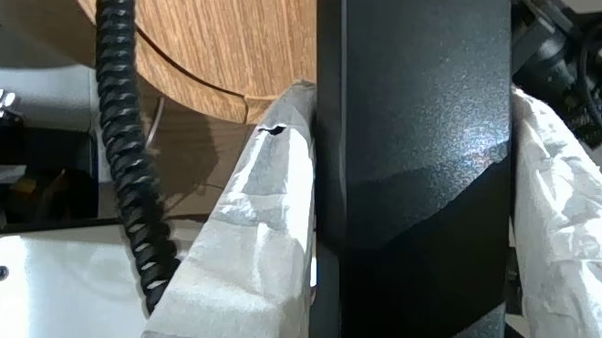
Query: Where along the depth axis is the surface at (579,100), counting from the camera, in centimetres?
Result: Looks like 38.2 centimetres.
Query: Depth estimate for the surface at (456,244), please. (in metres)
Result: Around 0.129 metres.
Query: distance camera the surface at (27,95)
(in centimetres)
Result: That's 63.8 centimetres.
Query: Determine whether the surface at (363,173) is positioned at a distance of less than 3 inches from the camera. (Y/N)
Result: N
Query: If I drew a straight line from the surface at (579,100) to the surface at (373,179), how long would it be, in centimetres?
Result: 31.0 centimetres
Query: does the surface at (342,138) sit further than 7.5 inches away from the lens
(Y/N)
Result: N
